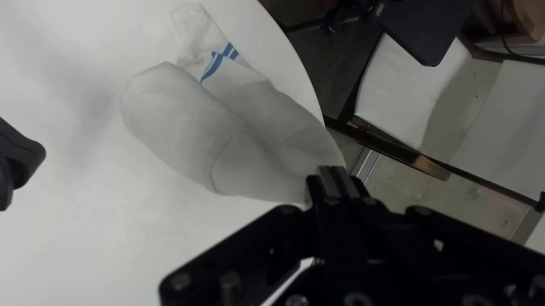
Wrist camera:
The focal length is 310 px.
Which one's nearer, the surface at column 324, row 177 or the surface at column 137, row 283? Answer in JSON.
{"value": "surface at column 324, row 177"}
How far does the surface at column 448, row 205 lie from the point of view of this shot? (Unit: inches) Answer in JSON.
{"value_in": 70.8}
Tell me the distance from the viewpoint to the surface at column 474, row 52. (Unit: inches) Answer in JSON.
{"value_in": 43.4}
Does the camera see the surface at column 325, row 165 at a greater distance than the surface at column 254, row 232? Answer in JSON.
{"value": true}
How distant is the surface at column 474, row 52 from the surface at column 137, row 283? (Unit: inches) Answer in JSON.
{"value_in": 48.9}
